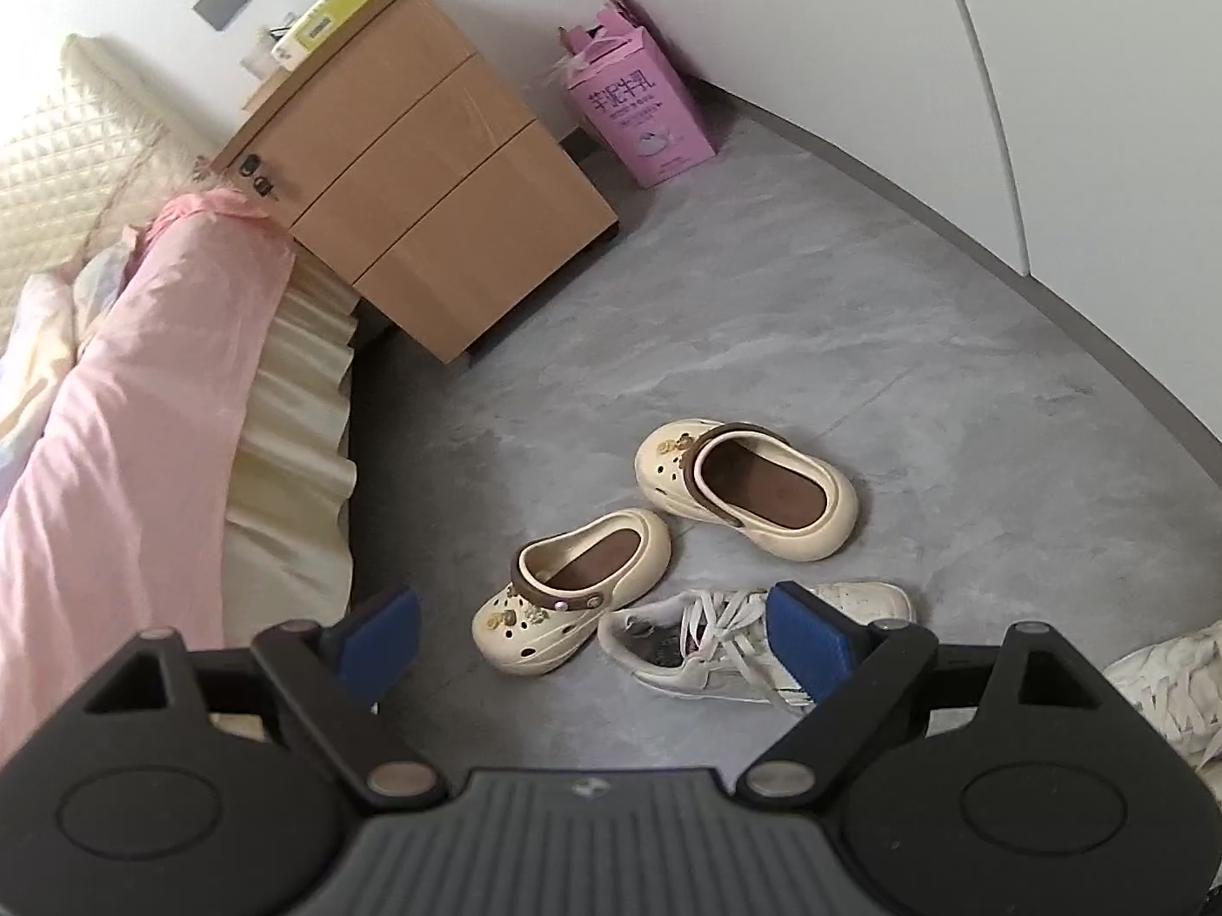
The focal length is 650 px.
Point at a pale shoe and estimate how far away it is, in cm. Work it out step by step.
Pixel: (575, 577)
Edges: (482, 655), (653, 513)
Apparent size = sqrt((653 - 482)^2 + (655 - 513)^2) = 222 px
Physical size ≈ 25.2 cm
Depth = focal length * physical size / apparent size = 650 * 25.2 / 222 = 73.8 cm
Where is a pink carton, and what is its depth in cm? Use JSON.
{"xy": [618, 78], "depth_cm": 98.1}
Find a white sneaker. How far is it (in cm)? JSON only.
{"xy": [696, 644], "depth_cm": 50.9}
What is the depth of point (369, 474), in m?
1.211
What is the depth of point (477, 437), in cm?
105.2
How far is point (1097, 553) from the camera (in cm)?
42.4
